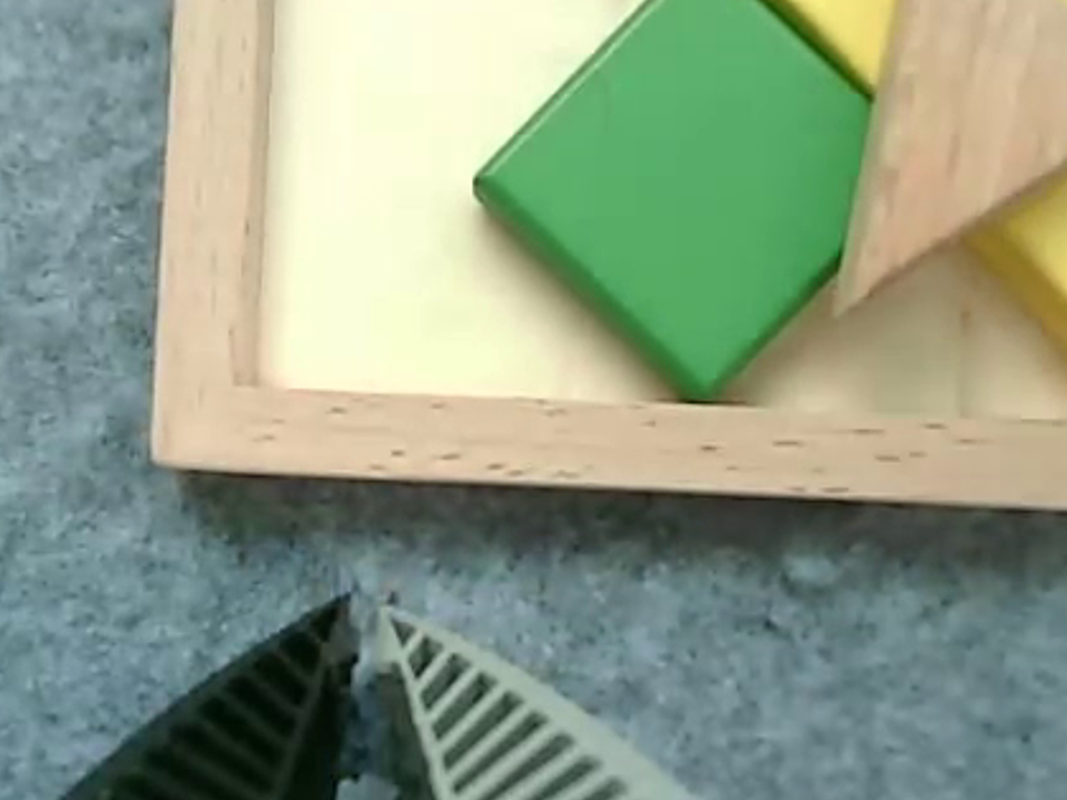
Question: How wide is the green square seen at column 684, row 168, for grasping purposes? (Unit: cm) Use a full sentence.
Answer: The green square seen at column 684, row 168 is approximately 3.5 centimetres in width.

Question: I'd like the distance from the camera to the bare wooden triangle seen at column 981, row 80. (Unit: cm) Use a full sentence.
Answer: The camera sees the bare wooden triangle seen at column 981, row 80 at a depth of 10.9 centimetres.

